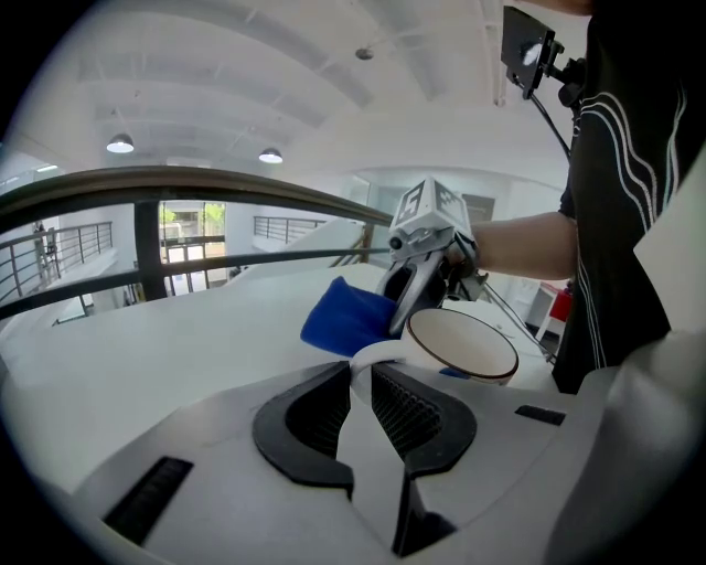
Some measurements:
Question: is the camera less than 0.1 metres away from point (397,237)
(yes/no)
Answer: No

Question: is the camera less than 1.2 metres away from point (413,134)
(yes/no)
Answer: No

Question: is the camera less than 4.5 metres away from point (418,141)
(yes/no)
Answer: Yes

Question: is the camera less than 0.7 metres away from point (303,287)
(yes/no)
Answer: Yes

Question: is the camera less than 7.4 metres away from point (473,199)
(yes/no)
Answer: Yes

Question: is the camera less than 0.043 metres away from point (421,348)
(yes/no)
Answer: No

